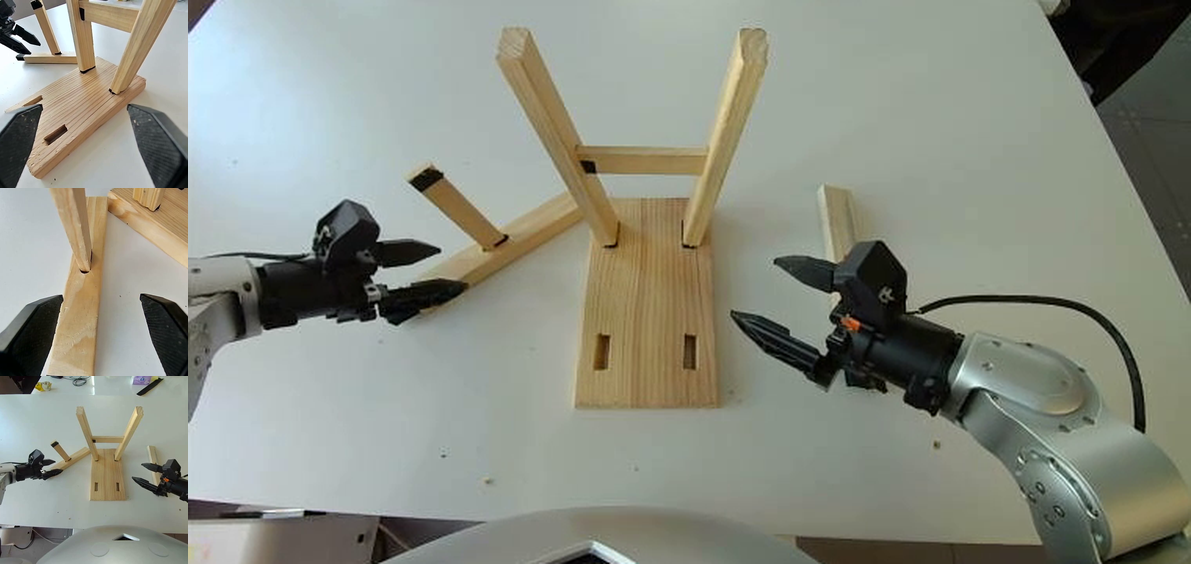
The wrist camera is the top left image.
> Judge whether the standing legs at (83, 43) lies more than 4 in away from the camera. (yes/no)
yes
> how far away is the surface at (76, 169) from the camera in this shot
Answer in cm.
The depth is 15.4 cm.
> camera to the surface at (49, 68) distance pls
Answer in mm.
318 mm, roughly.
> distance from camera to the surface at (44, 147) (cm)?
Somewhere near 15.4 cm.
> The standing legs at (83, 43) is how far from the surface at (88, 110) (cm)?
Best guess: 12.4 cm.
